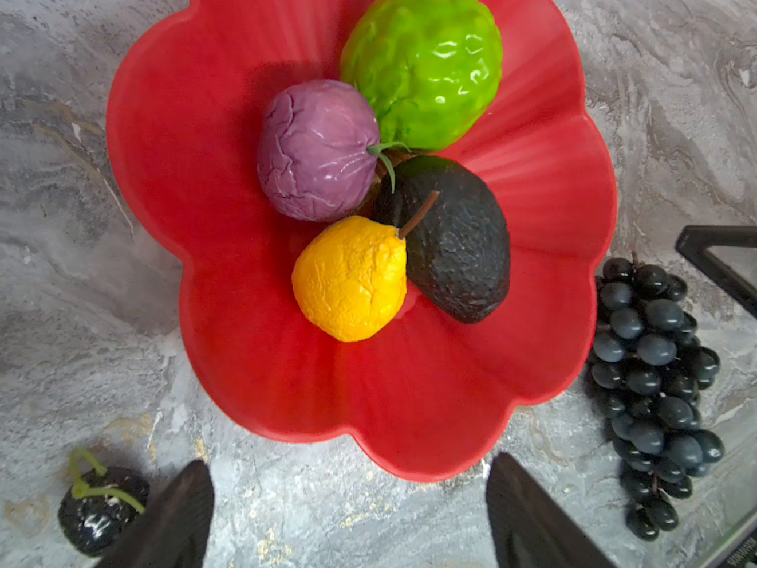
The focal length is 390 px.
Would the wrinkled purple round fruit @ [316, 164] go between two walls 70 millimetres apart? Yes
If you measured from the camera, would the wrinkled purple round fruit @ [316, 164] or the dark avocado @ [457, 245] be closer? The wrinkled purple round fruit
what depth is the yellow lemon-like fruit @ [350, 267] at 159 millimetres
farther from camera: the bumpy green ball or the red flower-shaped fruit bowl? The red flower-shaped fruit bowl
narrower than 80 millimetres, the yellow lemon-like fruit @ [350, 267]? Yes
